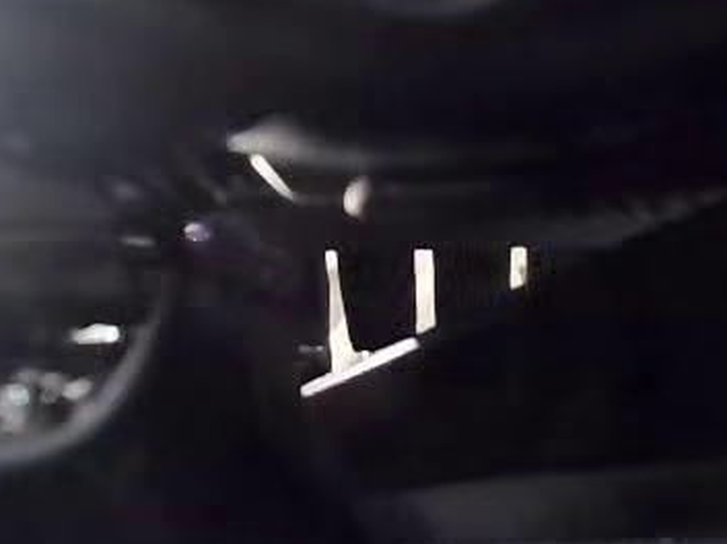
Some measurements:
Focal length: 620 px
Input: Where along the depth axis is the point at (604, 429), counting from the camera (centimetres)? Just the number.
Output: 6.4
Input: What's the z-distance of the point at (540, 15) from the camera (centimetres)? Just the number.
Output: 4.5
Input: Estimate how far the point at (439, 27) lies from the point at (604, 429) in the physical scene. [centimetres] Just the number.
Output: 4.3
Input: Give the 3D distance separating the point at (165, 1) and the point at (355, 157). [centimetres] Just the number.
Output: 1.9
